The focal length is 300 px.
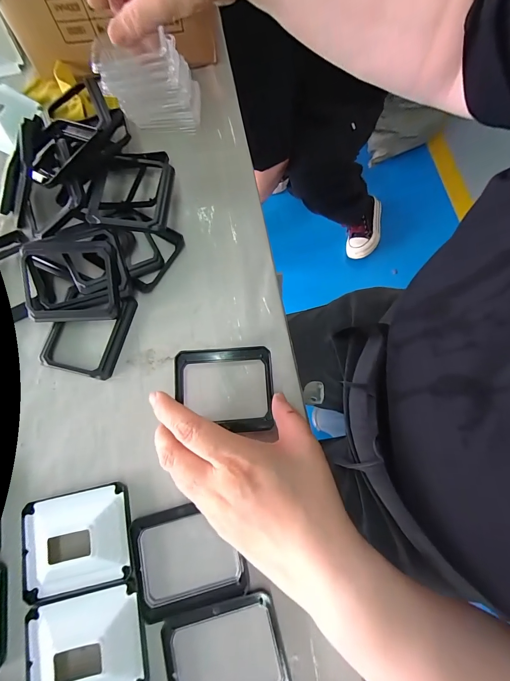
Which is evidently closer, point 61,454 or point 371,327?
point 61,454

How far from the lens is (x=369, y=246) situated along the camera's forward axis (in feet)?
3.469

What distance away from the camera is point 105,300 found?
0.882 ft

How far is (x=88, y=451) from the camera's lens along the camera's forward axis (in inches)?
9.92

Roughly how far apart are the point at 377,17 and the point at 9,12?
33.6cm

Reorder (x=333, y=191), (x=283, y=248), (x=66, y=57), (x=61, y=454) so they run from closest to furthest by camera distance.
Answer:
(x=61, y=454) → (x=66, y=57) → (x=333, y=191) → (x=283, y=248)

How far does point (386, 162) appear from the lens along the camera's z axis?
119.9cm

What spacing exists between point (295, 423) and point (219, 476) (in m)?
0.067

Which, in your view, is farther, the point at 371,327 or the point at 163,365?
the point at 371,327

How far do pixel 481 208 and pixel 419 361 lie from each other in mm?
113

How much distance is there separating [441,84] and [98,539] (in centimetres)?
45.6

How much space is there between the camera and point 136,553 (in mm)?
231

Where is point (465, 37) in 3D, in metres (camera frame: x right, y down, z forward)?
(0.159, -0.227, 0.229)

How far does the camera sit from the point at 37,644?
21.3cm

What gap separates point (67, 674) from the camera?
0.202 meters

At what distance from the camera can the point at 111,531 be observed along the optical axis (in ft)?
0.747

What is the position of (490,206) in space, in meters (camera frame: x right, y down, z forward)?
(0.154, -0.088, 0.199)

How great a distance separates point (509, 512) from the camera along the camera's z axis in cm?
15.7

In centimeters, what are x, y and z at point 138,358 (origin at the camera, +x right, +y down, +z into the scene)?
(-10.4, 1.6, 27.2)

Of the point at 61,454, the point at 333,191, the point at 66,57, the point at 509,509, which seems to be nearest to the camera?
the point at 509,509

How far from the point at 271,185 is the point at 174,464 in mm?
851

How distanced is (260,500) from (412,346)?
0.142 meters

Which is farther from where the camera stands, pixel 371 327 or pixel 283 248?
pixel 283 248
